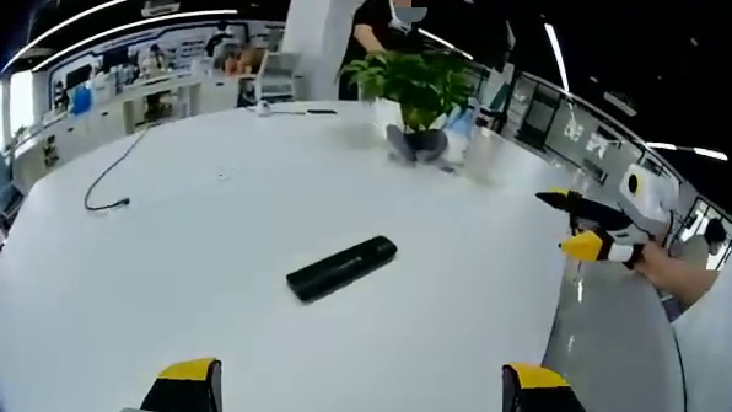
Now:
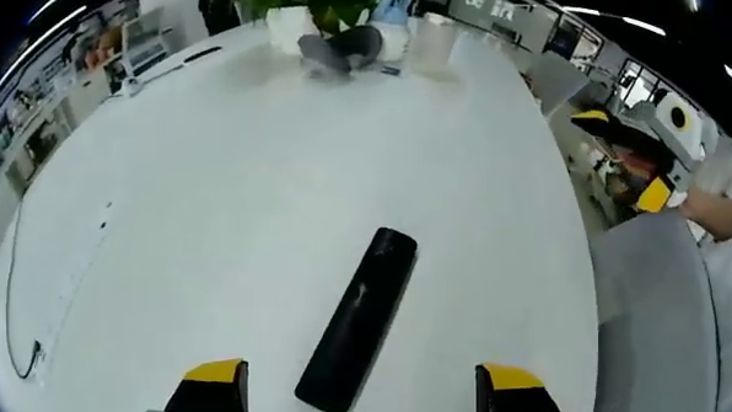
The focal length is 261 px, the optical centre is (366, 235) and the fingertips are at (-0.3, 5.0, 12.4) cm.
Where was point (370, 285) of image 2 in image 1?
[363, 258]
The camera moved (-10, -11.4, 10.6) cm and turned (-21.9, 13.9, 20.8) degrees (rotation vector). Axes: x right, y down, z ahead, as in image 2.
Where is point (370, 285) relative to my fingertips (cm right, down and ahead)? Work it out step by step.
Match in image 1: (363, 258)
Lens distortion: small
With the camera's turn undone = (363, 258) rotated by (21.9, -13.9, -20.8) degrees = (288, 169)
Disparity in y = 169 − 285 = -116 px
Pixels from centre = 169 − 235 = -66 px
Depth = (focal length × move down − pixels from centre × move ahead) / disparity = (261 × (-11.4) − (-66) × 10.6) / (-116) = (-2975.4 − (-699.6)) / (-116) = -2275.8 / (-116) = 19.6 cm
Right of the camera = (x − centre x) × depth / focal length = (370 − 366) × 19.6 / 261 = 0.3 cm
Down from the camera = (y − centre y) × depth / focal length = (285 − 235) × 19.6 / 261 = 3.8 cm
From the fingertips = (right, down, depth) − fingertips = (0.3, 3.8, 19.6) − (-0.3, 5.0, 12.4) = (0.6, -1.2, 7.2) cm
If I closed now, would that point be between the fingertips? no
